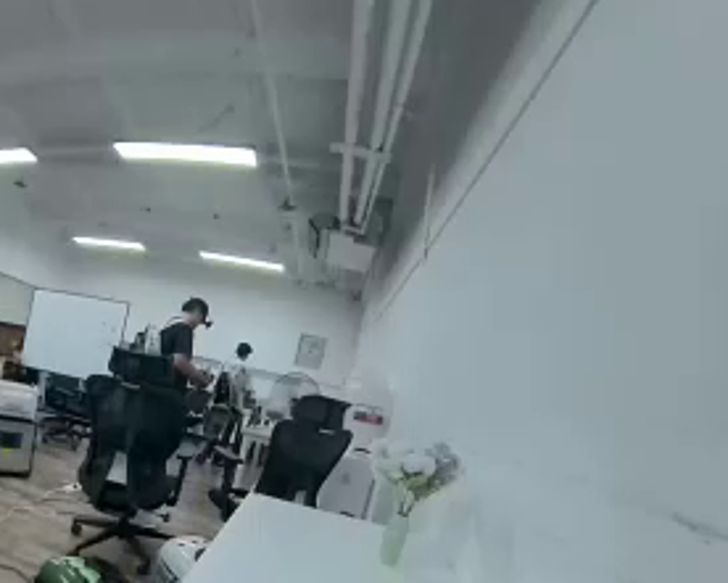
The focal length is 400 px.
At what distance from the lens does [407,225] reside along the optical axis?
3726 mm

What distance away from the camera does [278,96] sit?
3.333 m

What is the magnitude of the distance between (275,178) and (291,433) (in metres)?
3.152

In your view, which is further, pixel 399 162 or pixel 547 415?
pixel 399 162

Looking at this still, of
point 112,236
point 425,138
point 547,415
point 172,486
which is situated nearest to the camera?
point 547,415

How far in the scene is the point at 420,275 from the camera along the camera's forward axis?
2.766 meters

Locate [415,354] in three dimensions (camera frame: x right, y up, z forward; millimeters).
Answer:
(296, -347, 2328)

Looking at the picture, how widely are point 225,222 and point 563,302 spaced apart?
499.0cm

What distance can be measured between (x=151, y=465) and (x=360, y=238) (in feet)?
10.978

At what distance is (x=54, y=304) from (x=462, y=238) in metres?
4.240

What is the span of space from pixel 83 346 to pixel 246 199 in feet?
8.357

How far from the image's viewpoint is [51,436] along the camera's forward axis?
3.557 metres

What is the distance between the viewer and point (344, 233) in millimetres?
4494

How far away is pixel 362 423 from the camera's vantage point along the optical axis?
249.0cm

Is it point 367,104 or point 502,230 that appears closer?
point 502,230

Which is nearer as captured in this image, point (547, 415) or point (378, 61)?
point (547, 415)

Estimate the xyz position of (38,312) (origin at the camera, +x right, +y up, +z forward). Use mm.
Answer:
(-3601, -7, 3631)

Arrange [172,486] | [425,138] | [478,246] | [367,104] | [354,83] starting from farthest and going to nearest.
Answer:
[425,138] → [367,104] → [354,83] → [172,486] → [478,246]

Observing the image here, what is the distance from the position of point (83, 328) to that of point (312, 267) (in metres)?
3.100

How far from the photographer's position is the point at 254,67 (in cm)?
306.5

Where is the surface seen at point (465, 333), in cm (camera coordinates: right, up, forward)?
(37.8, -14.6, 154.7)

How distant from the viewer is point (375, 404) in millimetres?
2544

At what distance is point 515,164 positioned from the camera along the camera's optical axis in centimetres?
144.4
